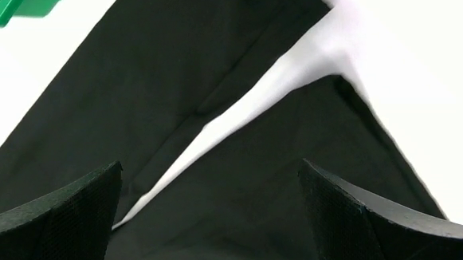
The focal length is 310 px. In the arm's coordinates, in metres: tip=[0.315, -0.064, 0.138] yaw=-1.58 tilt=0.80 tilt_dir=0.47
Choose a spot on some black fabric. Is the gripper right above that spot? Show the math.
Black fabric: at (210, 13)
Going straight down, the gripper lands at: (274, 123)
Error right in the image ≈ -0.057 m
Error up in the image ≈ 0.092 m
Image right, in the arm's axes = (cos(yaw), sin(yaw)) = (cos(-1.58), sin(-1.58)) = (-0.009, -1.000)
Image up, in the arm's axes = (-sin(yaw), cos(yaw)) = (1.000, -0.009)
Move = error right · image right + error up · image up = -0.057 · (-0.009, -1.000) + 0.092 · (1.000, -0.009) = (0.093, 0.056) m
Target = tip + move = (0.315, -0.064) + (0.093, 0.056) = (0.408, -0.008) m
Length of the move = √(0.093² + 0.056²) = 0.109 m
Lined up (within 0.02 m)? 0.109 ≥ 0.02, so no
